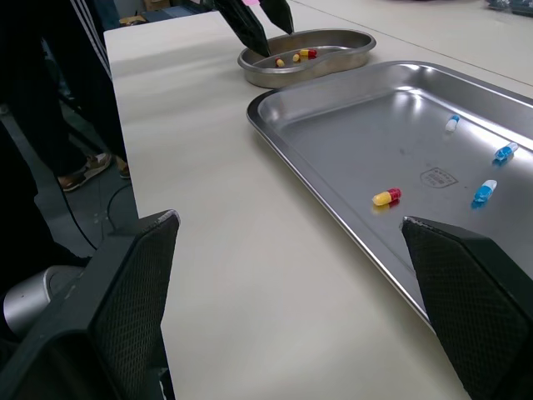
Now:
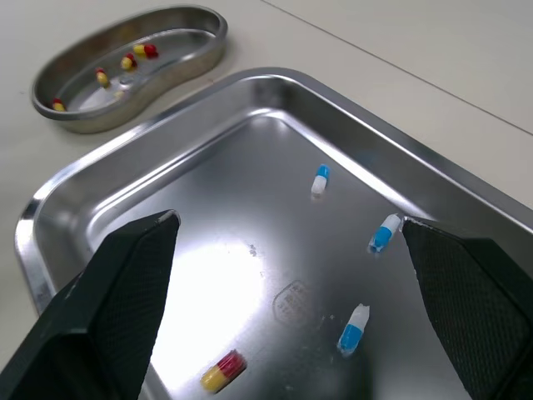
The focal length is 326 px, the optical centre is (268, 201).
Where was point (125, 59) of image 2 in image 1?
[296, 55]
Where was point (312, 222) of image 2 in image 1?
[447, 143]
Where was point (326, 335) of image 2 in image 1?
[462, 193]
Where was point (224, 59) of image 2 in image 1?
[369, 63]
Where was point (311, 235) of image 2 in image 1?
[446, 149]
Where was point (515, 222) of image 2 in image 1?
out of view
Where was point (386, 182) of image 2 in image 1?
[505, 129]
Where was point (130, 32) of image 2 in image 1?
[302, 40]
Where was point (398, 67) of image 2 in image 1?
[513, 77]
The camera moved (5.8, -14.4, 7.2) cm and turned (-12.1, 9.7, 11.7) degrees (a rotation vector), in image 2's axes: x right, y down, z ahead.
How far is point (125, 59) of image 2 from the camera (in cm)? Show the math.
In image 1: (296, 55)
Lens distortion: small
With the camera's turn undone = (296, 55) rotated by (12.1, -9.7, -11.7) degrees = (199, -36)
Disparity in y = -36 - 59 = -95 px
Pixels from centre = -36 - 201 = -237 px
Depth = (focal length × move down - pixels from centre × move ahead) / disparity = (326 × (-14.4) - (-237) × 7.2) / (-95) = (-4694.4 - (-1706.4)) / (-95) = -2988 / (-95) = 31.5 cm
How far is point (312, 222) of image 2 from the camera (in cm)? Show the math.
In image 1: (447, 143)
Lens distortion: small
With the camera's turn undone = (447, 143) rotated by (12.1, -9.7, -11.7) degrees = (369, 45)
Disparity in y = 45 - 222 = -177 px
Pixels from centre = 45 - 201 = -156 px
Depth = (focal length × move down - pixels from centre × move ahead) / disparity = (326 × (-14.4) - (-156) × 7.2) / (-177) = (-4694.4 - (-1123.2)) / (-177) = -3571.2 / (-177) = 20.2 cm
